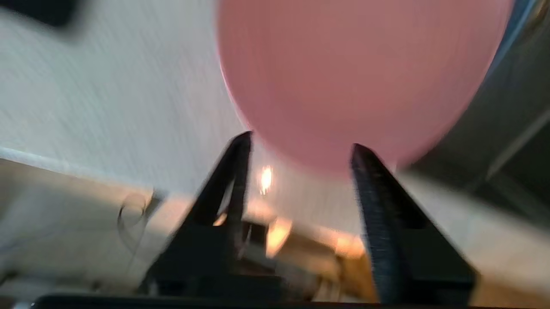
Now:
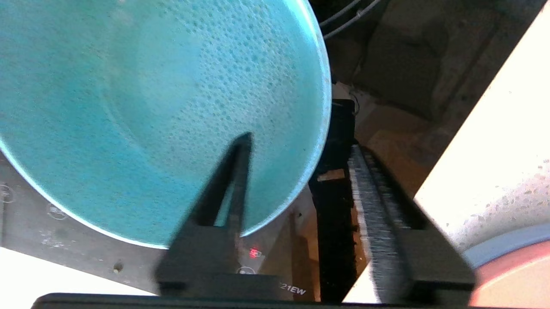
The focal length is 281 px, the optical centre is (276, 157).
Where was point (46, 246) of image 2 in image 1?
out of view
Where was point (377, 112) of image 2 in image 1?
out of view
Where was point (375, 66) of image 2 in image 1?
out of view
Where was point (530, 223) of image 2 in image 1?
out of view
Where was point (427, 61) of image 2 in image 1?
out of view
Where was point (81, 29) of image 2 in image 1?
out of view
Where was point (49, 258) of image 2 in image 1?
out of view
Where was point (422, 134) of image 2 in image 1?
out of view
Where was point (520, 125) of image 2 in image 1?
out of view
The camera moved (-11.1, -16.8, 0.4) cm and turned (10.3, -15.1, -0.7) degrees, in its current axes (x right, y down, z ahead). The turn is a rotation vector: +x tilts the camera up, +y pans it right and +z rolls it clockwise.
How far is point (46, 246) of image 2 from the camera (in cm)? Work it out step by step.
In image 1: out of view, so can't triangulate
Estimated depth: about 17.5 cm
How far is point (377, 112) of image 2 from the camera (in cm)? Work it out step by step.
In image 1: out of view, so can't triangulate
Estimated depth: about 14.0 cm
